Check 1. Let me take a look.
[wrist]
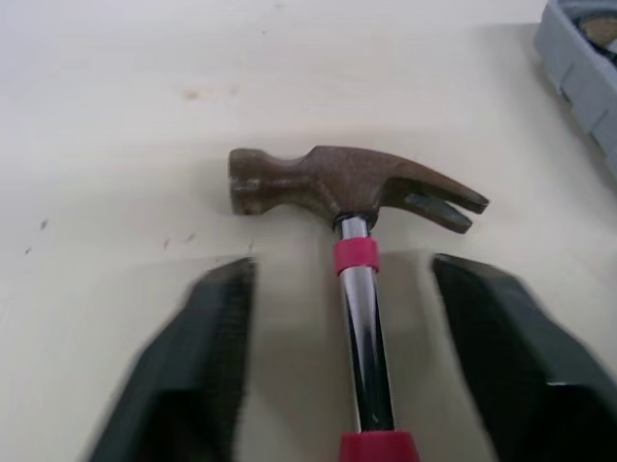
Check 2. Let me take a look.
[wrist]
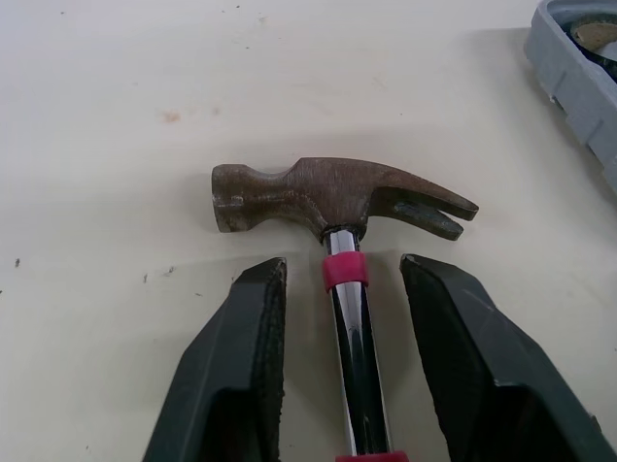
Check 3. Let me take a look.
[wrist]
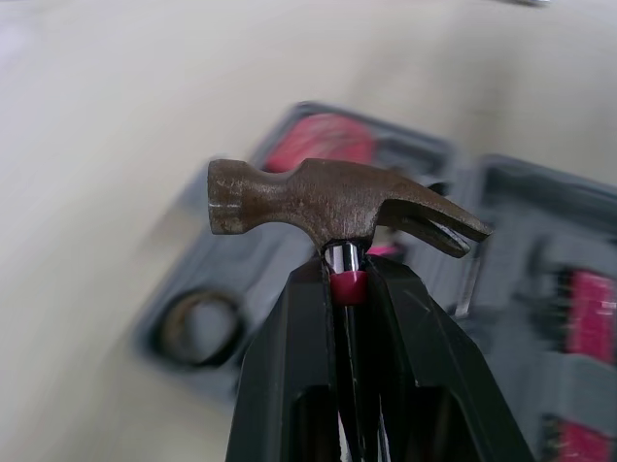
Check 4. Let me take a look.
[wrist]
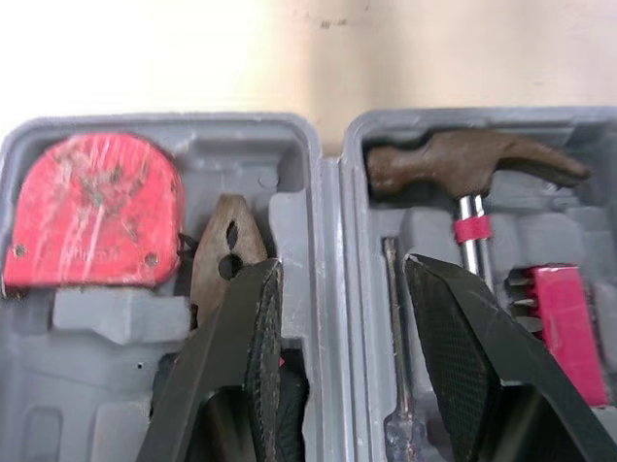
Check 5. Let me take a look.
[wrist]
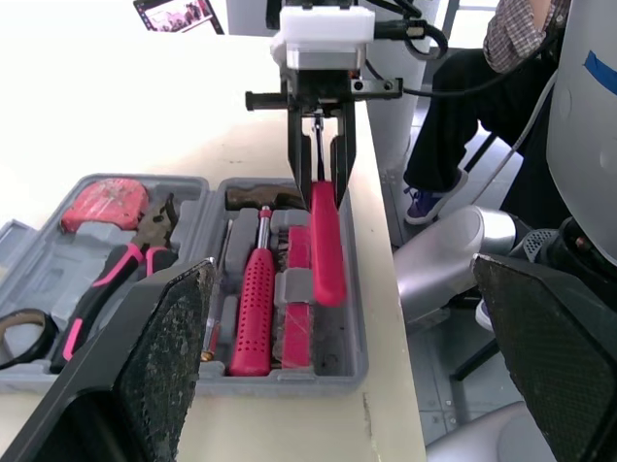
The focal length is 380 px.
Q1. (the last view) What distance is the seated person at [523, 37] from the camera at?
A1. 845 millimeters

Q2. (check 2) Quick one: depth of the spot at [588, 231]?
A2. 113 millimeters

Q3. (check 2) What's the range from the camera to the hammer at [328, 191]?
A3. 102 millimeters

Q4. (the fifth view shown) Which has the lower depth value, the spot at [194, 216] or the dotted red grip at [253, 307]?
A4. the dotted red grip at [253, 307]

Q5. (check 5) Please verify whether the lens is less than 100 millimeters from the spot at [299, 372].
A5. no

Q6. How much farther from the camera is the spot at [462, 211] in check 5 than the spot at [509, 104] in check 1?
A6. 291 millimeters

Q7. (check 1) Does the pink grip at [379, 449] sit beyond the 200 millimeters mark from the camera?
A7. no

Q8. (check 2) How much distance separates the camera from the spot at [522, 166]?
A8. 125 millimeters

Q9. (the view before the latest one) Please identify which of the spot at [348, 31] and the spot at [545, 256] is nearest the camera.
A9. the spot at [545, 256]

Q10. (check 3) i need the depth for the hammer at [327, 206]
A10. 98 millimeters

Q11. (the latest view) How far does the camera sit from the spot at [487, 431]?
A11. 305 millimeters

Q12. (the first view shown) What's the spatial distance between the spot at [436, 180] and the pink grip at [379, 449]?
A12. 72 millimeters

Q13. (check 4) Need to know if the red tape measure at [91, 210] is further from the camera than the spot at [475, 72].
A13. no

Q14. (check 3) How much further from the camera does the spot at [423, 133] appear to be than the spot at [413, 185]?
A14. 149 millimeters

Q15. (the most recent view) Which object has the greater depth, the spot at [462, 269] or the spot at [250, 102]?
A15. the spot at [462, 269]

